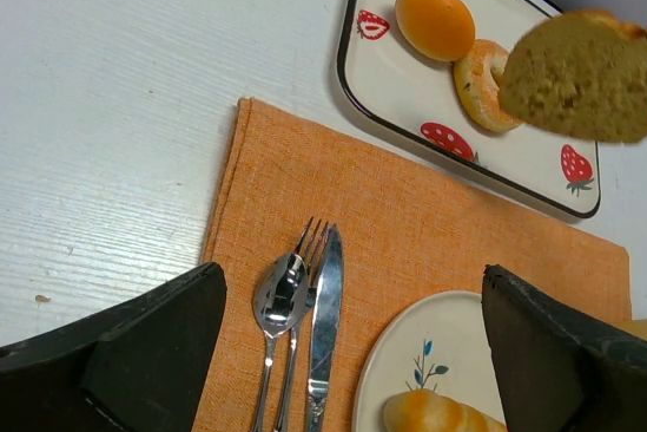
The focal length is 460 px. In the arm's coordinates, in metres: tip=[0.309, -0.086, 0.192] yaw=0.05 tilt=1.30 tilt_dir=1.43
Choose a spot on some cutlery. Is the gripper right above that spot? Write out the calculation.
Cutlery: at (328, 283)
Going straight down, the gripper lands at: (206, 332)
Gap right in the image: about 0.080 m
Gap up in the image: about 0.040 m
Image right, in the arm's axes = (cos(yaw), sin(yaw)) = (cos(0.05), sin(0.05)) = (0.999, 0.050)
Image up, in the arm's axes = (-sin(yaw), cos(yaw)) = (-0.050, 0.999)
Move = gap right * image right + gap up * image up = 0.080 * (0.999, 0.050) + 0.040 * (-0.050, 0.999) = (0.078, 0.044) m
New position = tip + move = (0.309, -0.086) + (0.078, 0.044) = (0.387, -0.042) m
Distance to move = sqrt(0.078^2 + 0.044^2) = 0.090 m
Lined up (within 0.02 m)? 0.090 >= 0.02, so no
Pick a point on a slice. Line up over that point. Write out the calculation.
Slice: at (578, 79)
Going straight down, the gripper lands at: (206, 332)
Gap right in the image: about 0.198 m
Gap up in the image: about 0.174 m
Image right, in the arm's axes = (cos(yaw), sin(yaw)) = (cos(0.05), sin(0.05)) = (0.999, 0.050)
Image up, in the arm's axes = (-sin(yaw), cos(yaw)) = (-0.050, 0.999)
Move = gap right * image right + gap up * image up = 0.198 * (0.999, 0.050) + 0.174 * (-0.050, 0.999) = (0.189, 0.184) m
New position = tip + move = (0.309, -0.086) + (0.189, 0.184) = (0.498, 0.098) m
Distance to move = sqrt(0.189^2 + 0.184^2) = 0.264 m
Lined up to begin with (within 0.02 m)? 0.264 >= 0.02, so no
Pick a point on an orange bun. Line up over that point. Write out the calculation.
Orange bun: at (436, 23)
Going straight down, the gripper lands at: (206, 332)
Gap right in the image: about 0.157 m
Gap up in the image: about 0.283 m
Image right, in the arm's axes = (cos(yaw), sin(yaw)) = (cos(0.05), sin(0.05)) = (0.999, 0.050)
Image up, in the arm's axes = (-sin(yaw), cos(yaw)) = (-0.050, 0.999)
Move = gap right * image right + gap up * image up = 0.157 * (0.999, 0.050) + 0.283 * (-0.050, 0.999) = (0.143, 0.291) m
New position = tip + move = (0.309, -0.086) + (0.143, 0.291) = (0.452, 0.205) m
Distance to move = sqrt(0.143^2 + 0.291^2) = 0.324 m
Lined up to begin with (within 0.02 m)? 0.324 >= 0.02, so no
